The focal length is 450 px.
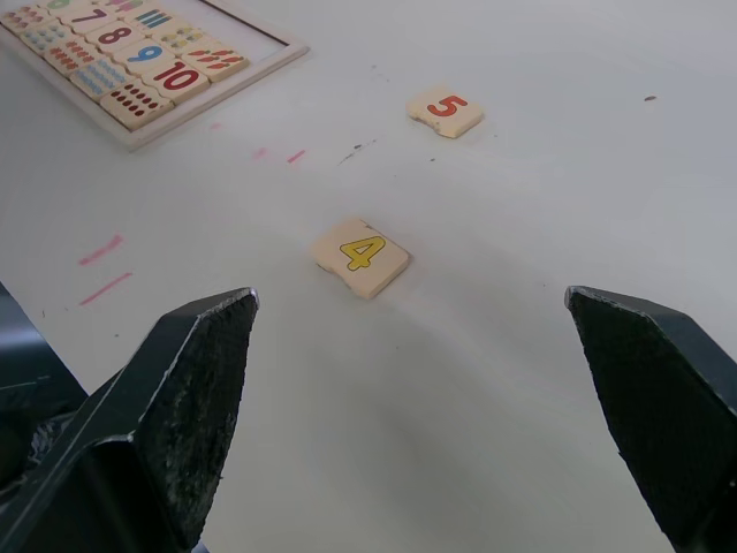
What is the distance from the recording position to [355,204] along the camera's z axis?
207 millimetres

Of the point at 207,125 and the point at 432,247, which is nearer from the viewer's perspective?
the point at 432,247

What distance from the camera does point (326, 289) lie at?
0.182 m

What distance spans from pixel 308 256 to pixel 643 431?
14.2 centimetres

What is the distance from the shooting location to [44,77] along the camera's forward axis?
275mm

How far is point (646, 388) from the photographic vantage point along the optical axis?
7.4 centimetres

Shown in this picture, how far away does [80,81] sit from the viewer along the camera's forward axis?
0.266 meters

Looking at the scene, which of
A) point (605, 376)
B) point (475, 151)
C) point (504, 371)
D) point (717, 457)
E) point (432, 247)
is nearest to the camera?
point (717, 457)

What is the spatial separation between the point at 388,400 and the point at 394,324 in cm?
3.0

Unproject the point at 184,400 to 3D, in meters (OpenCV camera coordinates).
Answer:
(-0.027, 0.018, 0.066)

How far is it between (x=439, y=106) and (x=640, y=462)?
8.11 inches

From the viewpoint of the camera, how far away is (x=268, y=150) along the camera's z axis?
9.12 inches

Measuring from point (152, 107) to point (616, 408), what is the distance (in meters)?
0.263

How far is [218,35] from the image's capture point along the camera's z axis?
291 millimetres

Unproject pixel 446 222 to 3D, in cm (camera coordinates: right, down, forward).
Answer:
(3.4, -2.3, 19.9)

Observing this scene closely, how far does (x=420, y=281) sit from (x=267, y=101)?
0.479ft

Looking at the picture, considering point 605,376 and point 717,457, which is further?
point 605,376

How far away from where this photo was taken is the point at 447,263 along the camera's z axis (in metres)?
0.187

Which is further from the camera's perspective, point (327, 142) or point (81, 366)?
point (327, 142)

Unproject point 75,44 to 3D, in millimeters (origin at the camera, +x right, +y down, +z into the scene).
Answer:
(-192, -150, 287)

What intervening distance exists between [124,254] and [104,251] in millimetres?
10

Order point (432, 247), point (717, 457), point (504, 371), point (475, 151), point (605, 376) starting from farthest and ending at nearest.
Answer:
point (475, 151), point (432, 247), point (504, 371), point (605, 376), point (717, 457)

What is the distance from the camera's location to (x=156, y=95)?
0.254 m
